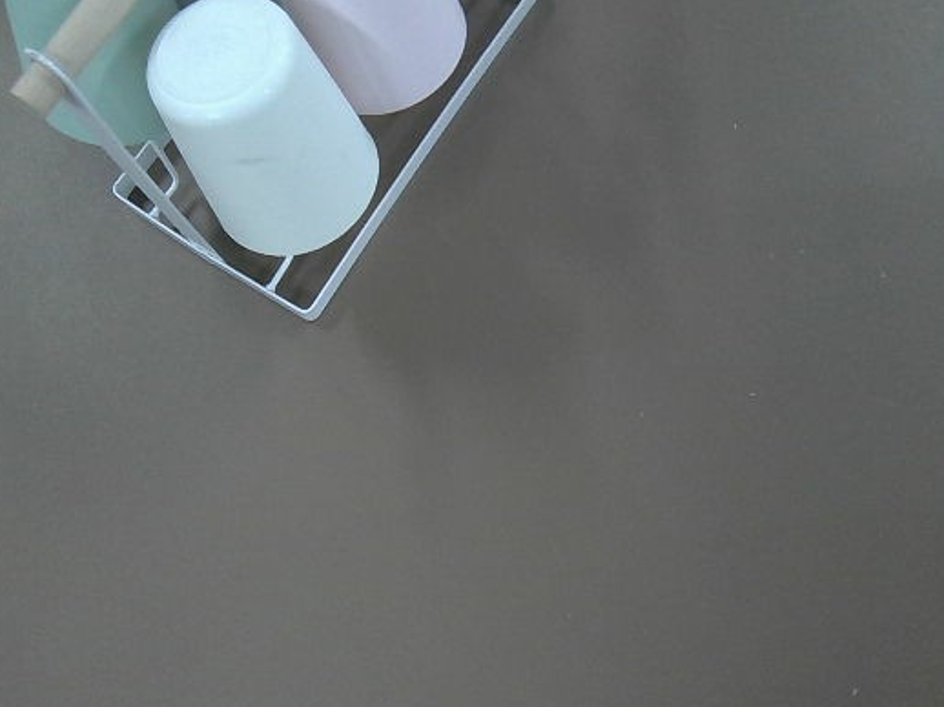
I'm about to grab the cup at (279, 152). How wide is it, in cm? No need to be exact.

6 cm.

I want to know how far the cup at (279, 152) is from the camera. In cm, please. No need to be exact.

31 cm.

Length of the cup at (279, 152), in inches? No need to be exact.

4 in.

